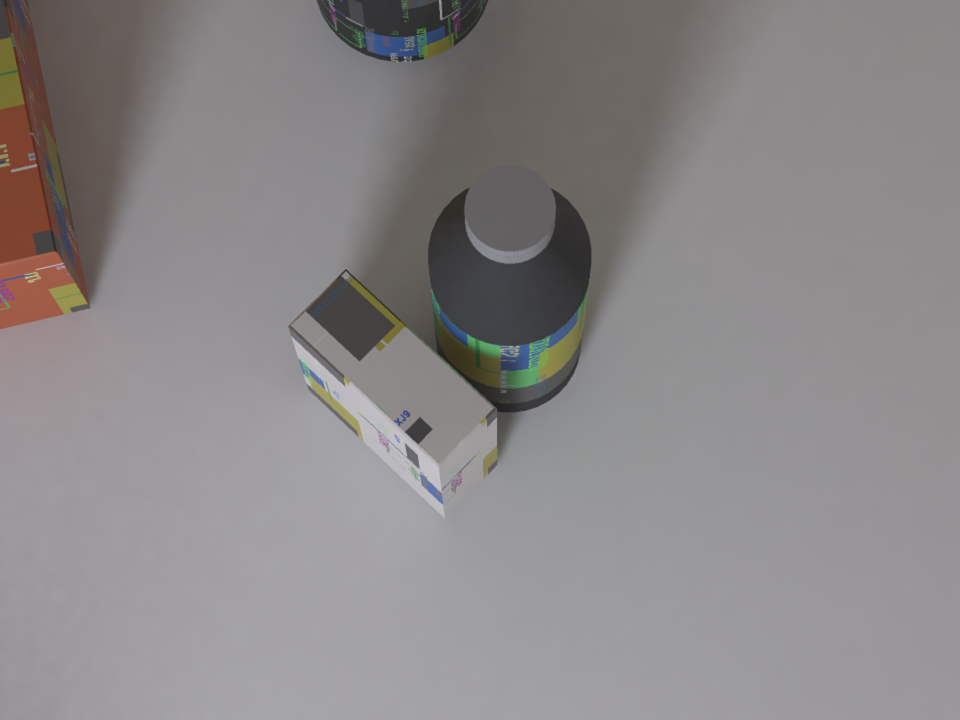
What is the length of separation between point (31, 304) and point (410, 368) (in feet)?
0.56

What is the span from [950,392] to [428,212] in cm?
21.9

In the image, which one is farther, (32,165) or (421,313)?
(421,313)

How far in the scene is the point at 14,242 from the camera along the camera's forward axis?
0.86 metres

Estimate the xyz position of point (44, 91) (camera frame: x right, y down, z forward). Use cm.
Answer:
(-17.7, -10.9, 95.1)

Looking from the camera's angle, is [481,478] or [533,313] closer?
[533,313]

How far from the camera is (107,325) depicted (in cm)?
93.1

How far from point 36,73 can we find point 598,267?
9.36 inches

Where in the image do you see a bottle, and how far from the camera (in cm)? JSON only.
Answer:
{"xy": [510, 287], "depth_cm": 79.2}

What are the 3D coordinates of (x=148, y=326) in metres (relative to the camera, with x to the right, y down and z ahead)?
(-0.132, -0.013, 0.931)

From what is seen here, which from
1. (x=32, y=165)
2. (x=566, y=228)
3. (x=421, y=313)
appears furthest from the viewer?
(x=421, y=313)

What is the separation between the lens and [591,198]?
3.094 ft

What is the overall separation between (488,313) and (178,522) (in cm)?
17.9

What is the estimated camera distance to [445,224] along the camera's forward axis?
80.9 centimetres

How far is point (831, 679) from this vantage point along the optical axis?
2.926 ft

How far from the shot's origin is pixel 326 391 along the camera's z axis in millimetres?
887

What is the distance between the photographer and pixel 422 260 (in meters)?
0.94

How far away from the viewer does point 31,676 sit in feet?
2.94
